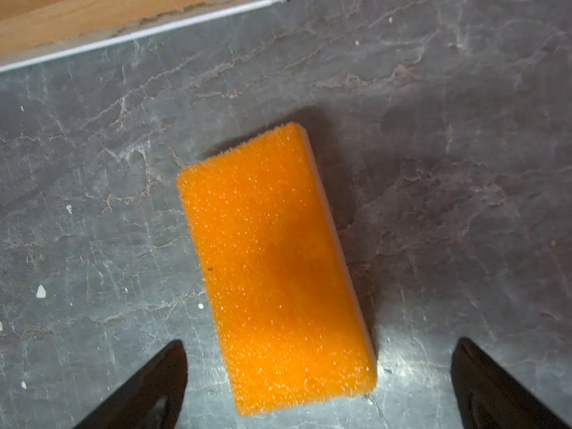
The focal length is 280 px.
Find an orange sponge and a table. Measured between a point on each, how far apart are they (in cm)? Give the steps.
Orange sponge: pixel (274, 266), depth ≈ 12.8 cm
Table: pixel (527, 127), depth ≈ 12.3 cm
Difference across the image ≈ 12.5 cm
Depth difference = 12.8 − 12.3 = 0.5 cm
Total distance = √(difference across the image² + depth difference²) = √(12.5² + 0.5²) = 12.5 cm
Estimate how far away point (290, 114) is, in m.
0.150
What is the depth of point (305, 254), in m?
0.125
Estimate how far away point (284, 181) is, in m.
0.127
